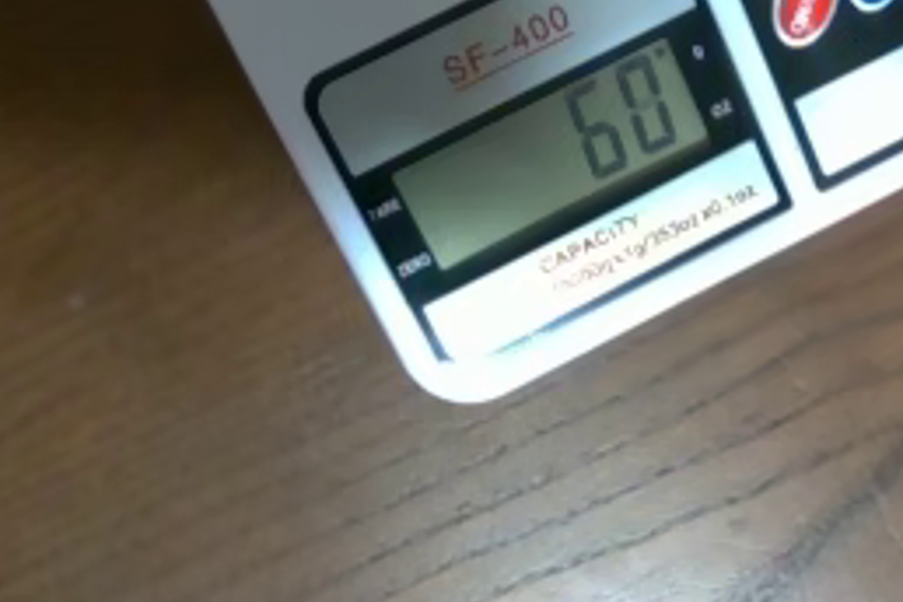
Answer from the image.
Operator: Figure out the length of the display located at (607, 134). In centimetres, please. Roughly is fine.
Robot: Estimated 5 centimetres.
